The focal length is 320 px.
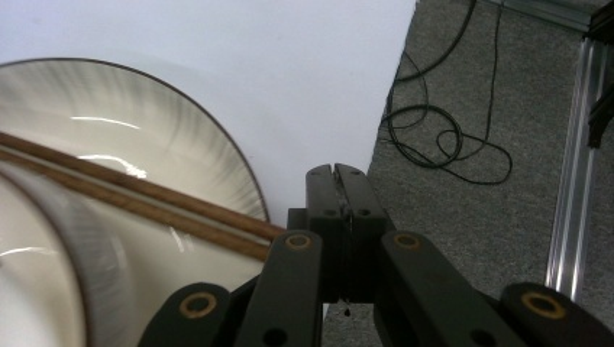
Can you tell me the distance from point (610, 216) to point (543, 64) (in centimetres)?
44.8

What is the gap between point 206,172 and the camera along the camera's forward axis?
0.483ft

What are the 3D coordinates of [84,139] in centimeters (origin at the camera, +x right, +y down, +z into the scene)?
(-10.8, -1.6, 15.2)

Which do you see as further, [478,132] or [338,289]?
[478,132]

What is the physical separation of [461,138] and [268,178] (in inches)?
31.81

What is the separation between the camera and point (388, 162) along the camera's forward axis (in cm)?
81.7

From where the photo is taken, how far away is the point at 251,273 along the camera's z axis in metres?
0.131

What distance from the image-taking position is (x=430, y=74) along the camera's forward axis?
867mm

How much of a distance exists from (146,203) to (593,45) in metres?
1.257

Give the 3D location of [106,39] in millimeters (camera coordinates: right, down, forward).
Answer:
(-111, -74, 174)

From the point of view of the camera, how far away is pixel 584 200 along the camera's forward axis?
829mm

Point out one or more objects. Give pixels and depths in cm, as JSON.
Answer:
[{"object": "chopsticks", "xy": [136, 200], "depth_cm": 14.3}]

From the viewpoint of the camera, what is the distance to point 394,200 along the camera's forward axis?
802 millimetres

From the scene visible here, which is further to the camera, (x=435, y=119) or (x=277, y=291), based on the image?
(x=435, y=119)

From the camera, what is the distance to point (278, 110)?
0.571ft

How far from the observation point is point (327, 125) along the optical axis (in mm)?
174

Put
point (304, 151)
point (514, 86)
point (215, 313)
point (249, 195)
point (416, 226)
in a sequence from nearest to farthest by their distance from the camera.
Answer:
point (215, 313), point (249, 195), point (304, 151), point (416, 226), point (514, 86)

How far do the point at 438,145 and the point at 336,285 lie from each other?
0.831m
